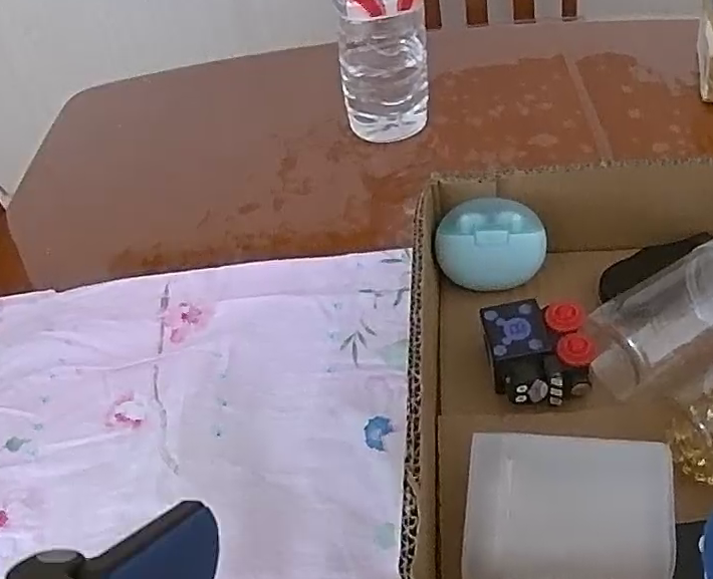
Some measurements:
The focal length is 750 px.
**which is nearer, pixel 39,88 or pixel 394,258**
pixel 394,258

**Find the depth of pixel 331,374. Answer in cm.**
about 40.4 centimetres

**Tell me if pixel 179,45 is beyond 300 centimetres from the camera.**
no

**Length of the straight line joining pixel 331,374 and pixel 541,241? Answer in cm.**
about 13.4 centimetres

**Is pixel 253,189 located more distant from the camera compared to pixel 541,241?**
yes

